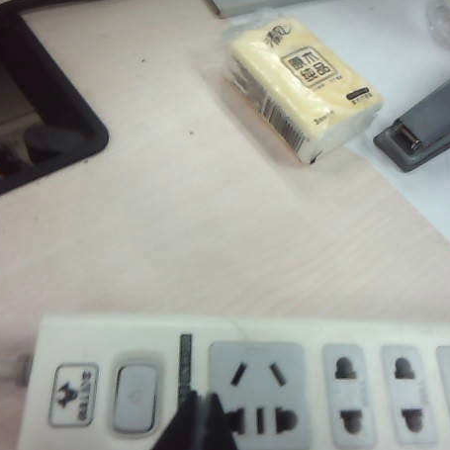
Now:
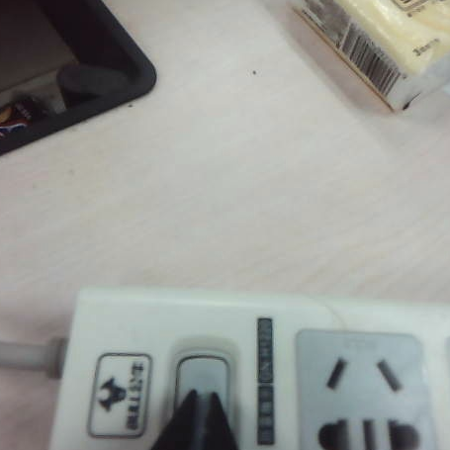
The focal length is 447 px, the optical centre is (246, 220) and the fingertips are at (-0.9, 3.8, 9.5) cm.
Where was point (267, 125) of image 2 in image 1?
[201, 176]
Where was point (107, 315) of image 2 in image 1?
[64, 335]
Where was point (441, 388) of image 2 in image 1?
[316, 382]
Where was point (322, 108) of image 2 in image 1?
[246, 162]
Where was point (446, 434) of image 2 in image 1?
[318, 416]
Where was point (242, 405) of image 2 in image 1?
[165, 400]
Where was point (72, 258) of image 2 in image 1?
[36, 290]
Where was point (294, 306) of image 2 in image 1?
[209, 324]
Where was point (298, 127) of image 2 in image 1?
[226, 178]
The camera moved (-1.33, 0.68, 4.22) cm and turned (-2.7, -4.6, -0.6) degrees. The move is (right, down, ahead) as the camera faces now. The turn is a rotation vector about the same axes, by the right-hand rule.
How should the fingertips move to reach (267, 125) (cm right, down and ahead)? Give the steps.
Same point in image 1: (201, 176)
Lens distortion: small
Without the rotation = (201, 176) rotated by (2.7, 4.6, 0.6) degrees = (237, 155)
Shift in x = 237 - 267 = -30 px
Pixels from centre = 237 - 246 = -9 px
Depth = (focal length * move right - pixels from centre * move ahead) / shift = (447 * (-1.33) - (-9) * 4.22) / (-30) = (-594.51 - (-37.98)) / (-30) = -556.53 / (-30) = 18.6 cm
Right of the camera = (x - centre x) * depth / focal length = (267 - 246) * 18.6 / 447 = 0.9 cm
Down from the camera = (y - centre y) * depth / focal length = (125 - 220) * 18.6 / 447 = -4.0 cm
From the fingertips = (right, down, depth) - fingertips = (0.9, -4.0, 18.6) - (-0.9, 3.8, 9.5) = (1.8, -7.8, 9.1) cm
Is that point where the fingertips would close? no
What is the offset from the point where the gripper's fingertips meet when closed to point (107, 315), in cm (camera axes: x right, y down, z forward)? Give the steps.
Same point in image 1: (64, 335)
Lens distortion: small
Without the rotation = (64, 335) rotated by (2.7, 4.6, 0.6) degrees = (105, 308)
Shift in y = 308 - 315 = -7 px, too small to triangulate
Estimated depth ~ 11.0 cm
Right of the camera = (x - centre x) * depth / focal length = (107 - 246) * 11.0 / 447 = -3.4 cm
Down from the camera = (y - centre y) * depth / focal length = (315 - 220) * 11.0 / 447 = 2.3 cm
From the fingertips = (right, down, depth) - fingertips = (-3.4, 2.3, 11.0) - (-0.9, 3.8, 9.5) = (-2.5, -1.5, 1.5) cm
Is that point where the fingertips would close? no
